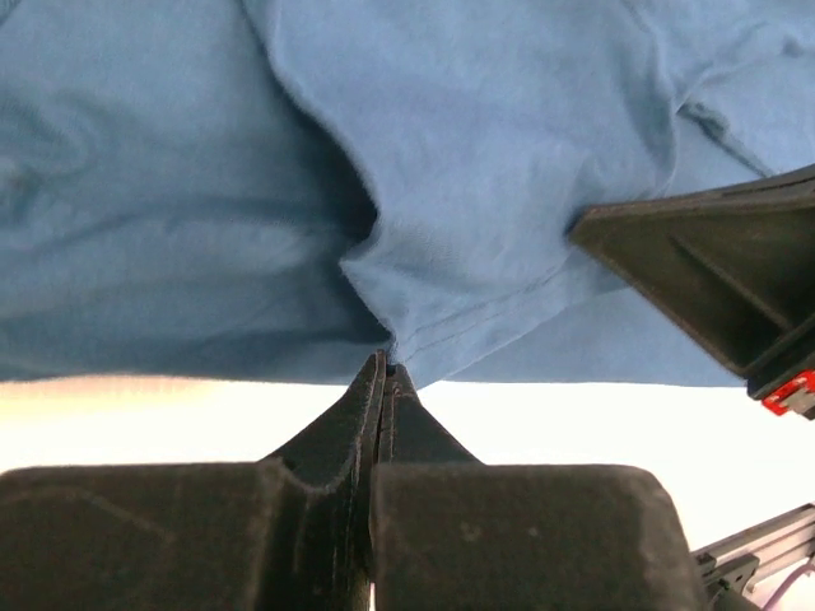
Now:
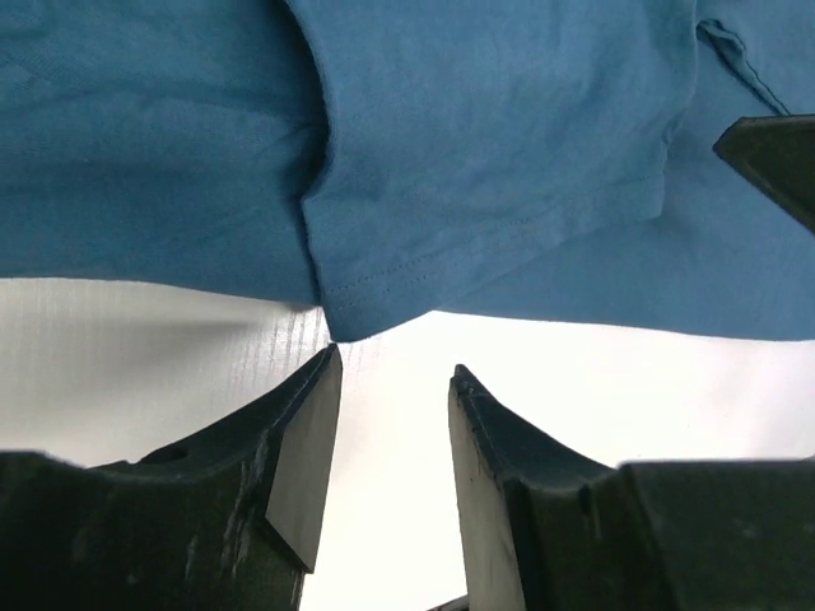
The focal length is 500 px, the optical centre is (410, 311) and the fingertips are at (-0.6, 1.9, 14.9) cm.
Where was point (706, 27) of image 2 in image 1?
[689, 110]
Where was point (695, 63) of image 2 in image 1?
[676, 145]
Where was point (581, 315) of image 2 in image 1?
[585, 375]
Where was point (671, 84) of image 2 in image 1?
[654, 165]
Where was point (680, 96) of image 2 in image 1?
[663, 174]
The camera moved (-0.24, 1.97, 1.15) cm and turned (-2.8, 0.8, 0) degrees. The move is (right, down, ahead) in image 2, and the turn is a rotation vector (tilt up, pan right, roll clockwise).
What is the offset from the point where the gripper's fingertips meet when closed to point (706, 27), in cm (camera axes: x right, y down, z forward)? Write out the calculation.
In image 1: (689, 110)
Lens distortion: small
Without the rotation = (689, 110) rotated by (2.8, -0.8, 0) degrees = (686, 83)
Disparity in y = 83 - 27 = 56 px
Pixels from centre = 83 - 311 = -228 px
Depth = (focal length * move down - pixels from centre * move ahead) / disparity = (500 * 1.97 - (-228) * 1.15) / 56 = (985 - (-262.2)) / 56 = 1247.2 / 56 = 22.3 cm
Right of the camera ~ 13.4 cm
Down from the camera ~ -12.9 cm
From the fingertips = (right, down, depth) - fingertips = (13.4, -12.9, 22.3) - (-0.6, 1.9, 14.9) = (14.0, -14.8, 7.4) cm
Between the fingers? no
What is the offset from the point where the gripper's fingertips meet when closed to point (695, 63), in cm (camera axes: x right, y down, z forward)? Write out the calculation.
In image 1: (676, 145)
Lens distortion: small
Without the rotation = (676, 145) rotated by (2.8, -0.8, 0) degrees = (672, 119)
Disparity in y = 119 - 63 = 56 px
Pixels from centre = 119 - 311 = -192 px
Depth = (focal length * move down - pixels from centre * move ahead) / disparity = (500 * 1.97 - (-192) * 1.15) / 56 = (985 - (-220.8)) / 56 = 1205.8 / 56 = 21.5 cm
Right of the camera ~ 12.4 cm
Down from the camera ~ -10.8 cm
From the fingertips = (right, down, depth) - fingertips = (12.4, -10.8, 21.5) - (-0.6, 1.9, 14.9) = (13.0, -12.7, 6.6) cm
Between the fingers? no
